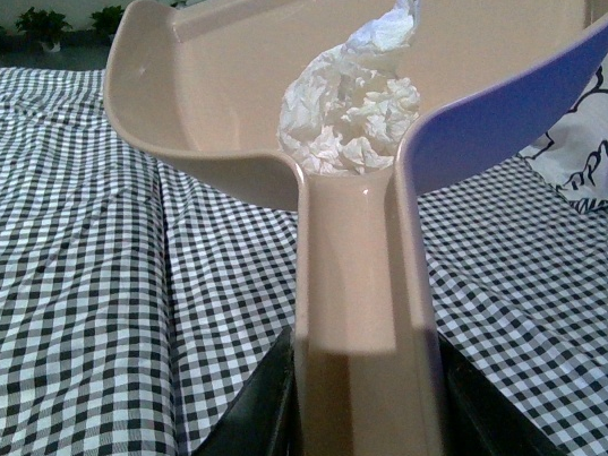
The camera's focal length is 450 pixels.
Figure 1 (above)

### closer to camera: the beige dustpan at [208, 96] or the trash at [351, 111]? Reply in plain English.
The trash is nearer.

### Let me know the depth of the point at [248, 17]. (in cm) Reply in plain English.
Approximately 25.3cm.

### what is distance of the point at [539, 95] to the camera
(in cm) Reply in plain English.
The camera is 10.9cm from the point at [539, 95].

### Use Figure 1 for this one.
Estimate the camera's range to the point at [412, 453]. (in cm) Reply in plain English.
Looks like 7.9cm.

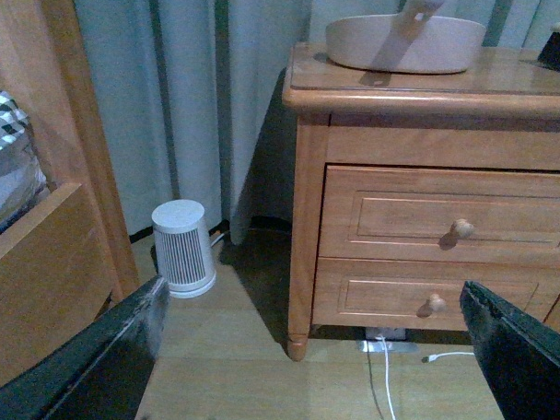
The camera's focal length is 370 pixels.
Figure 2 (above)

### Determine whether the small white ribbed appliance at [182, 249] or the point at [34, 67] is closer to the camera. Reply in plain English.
Closer: the point at [34, 67]

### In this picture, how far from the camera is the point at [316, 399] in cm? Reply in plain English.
I'd estimate 62.1cm.

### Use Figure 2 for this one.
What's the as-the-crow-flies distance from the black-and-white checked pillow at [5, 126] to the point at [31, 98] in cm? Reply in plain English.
6.1cm or so.

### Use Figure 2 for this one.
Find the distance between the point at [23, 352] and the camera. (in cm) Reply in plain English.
I'd say 35.2cm.

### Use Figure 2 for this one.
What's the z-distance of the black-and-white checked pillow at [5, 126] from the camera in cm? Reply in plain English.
Depth: 37.1cm.

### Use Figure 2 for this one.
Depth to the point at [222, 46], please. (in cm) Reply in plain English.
The camera is 75.4cm from the point at [222, 46].

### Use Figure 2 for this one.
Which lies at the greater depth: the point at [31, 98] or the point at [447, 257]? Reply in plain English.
The point at [447, 257] is further.

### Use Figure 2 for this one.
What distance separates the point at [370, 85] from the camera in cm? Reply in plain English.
I'd estimate 41.0cm.

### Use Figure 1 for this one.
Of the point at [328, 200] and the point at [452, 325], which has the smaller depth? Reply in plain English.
The point at [328, 200] is nearer the lens.

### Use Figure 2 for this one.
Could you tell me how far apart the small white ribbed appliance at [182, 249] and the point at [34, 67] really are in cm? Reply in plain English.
Looks like 46.0cm.

